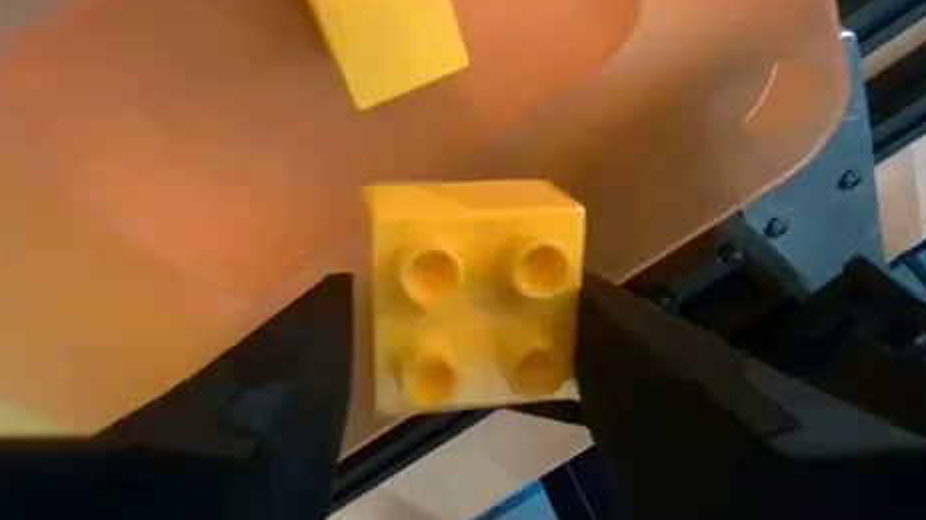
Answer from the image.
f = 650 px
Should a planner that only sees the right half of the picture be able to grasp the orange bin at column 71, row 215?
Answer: no
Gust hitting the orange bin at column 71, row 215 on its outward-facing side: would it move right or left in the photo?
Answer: right
